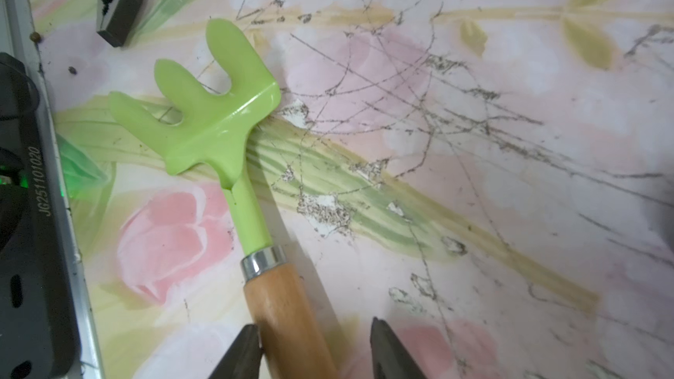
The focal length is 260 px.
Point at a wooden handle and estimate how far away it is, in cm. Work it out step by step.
Position in the image: (304, 374)
Edges: (267, 363), (325, 342)
Apparent size = sqrt((325 - 267)**2 + (363 - 342)**2) = 62 px
Physical size ~ 2.2 cm
Depth = focal length * physical size / apparent size = 260 * 2.2 / 62 = 9.2 cm
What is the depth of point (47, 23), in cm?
19.2
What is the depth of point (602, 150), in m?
0.111
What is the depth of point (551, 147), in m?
0.115
